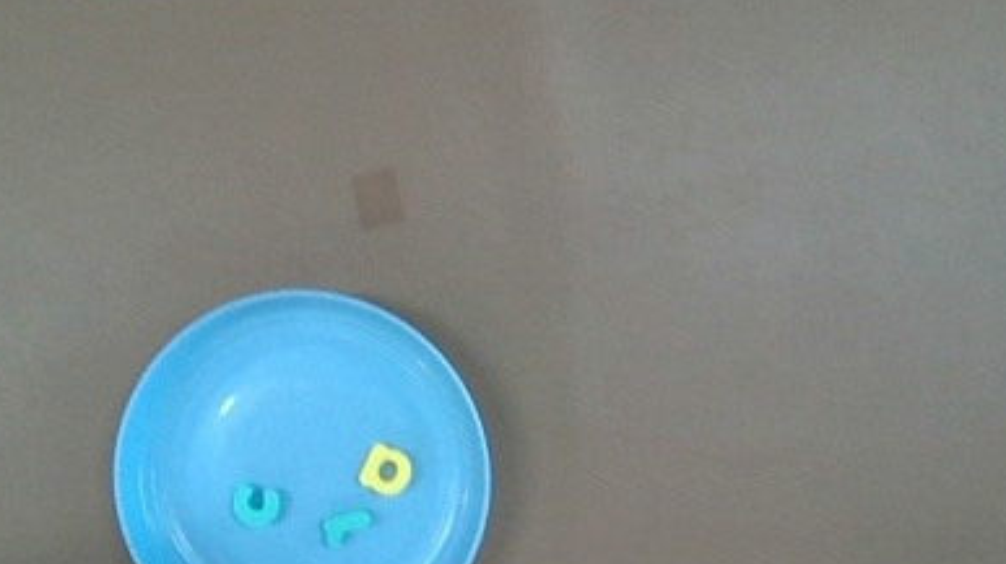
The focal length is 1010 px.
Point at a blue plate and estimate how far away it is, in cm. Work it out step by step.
Position in the image: (302, 552)
Endpoints: (115, 478), (490, 478)
Apparent size = 490 - 115 = 375 px
Actual size ≈ 19.7 cm
Distance from the camera = focal length × actual size / apparent size = 1010 × 19.7 / 375 = 53.1 cm
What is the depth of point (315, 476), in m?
0.55
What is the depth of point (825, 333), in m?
0.55
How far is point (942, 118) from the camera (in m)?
0.54
